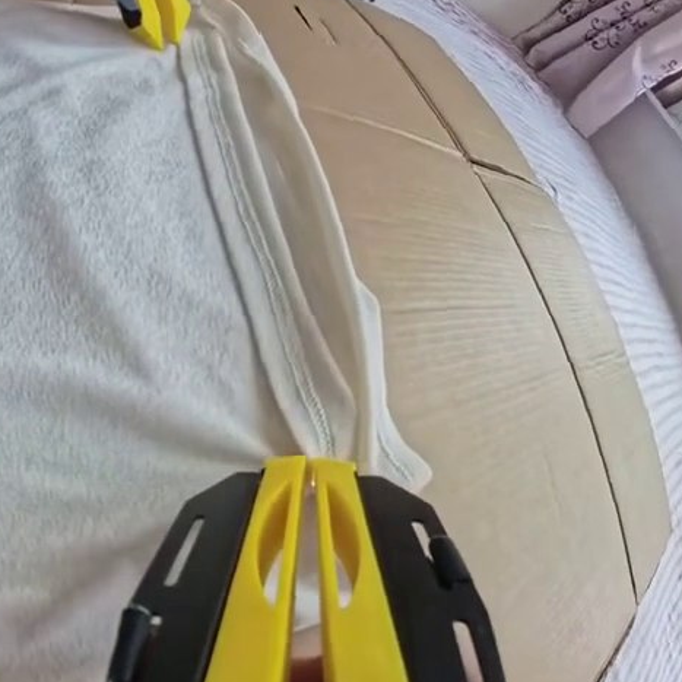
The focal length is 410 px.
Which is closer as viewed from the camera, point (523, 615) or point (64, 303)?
point (64, 303)

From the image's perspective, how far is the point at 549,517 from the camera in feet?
1.391

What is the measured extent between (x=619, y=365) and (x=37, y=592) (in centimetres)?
97.1

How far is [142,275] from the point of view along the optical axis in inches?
10.43

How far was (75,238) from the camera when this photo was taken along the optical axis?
0.818 feet

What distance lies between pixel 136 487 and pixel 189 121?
1.095 ft

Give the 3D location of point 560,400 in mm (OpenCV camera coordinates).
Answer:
(315, 69, 541)

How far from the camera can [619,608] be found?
0.464 metres

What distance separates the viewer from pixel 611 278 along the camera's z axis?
3.614 ft

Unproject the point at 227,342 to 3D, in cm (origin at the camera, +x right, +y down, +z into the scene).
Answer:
(-7.8, -0.1, 27.9)

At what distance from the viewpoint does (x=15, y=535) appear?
6.28 inches

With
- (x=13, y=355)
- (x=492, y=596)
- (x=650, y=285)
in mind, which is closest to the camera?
(x=13, y=355)

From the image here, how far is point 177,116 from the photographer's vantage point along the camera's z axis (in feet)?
1.164

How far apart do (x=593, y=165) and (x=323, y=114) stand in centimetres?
186.4

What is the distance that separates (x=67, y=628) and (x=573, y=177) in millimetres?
1719

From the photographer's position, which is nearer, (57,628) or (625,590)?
(57,628)

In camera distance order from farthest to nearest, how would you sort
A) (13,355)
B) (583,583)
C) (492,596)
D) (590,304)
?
(590,304) → (583,583) → (492,596) → (13,355)

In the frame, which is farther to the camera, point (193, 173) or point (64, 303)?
point (193, 173)

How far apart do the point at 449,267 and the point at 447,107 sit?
0.513m

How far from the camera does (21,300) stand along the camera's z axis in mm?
215

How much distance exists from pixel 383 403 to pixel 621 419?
60.4 cm

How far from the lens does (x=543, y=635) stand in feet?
1.126

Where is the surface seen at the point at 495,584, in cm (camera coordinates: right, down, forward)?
(15.8, 22.5, 33.2)
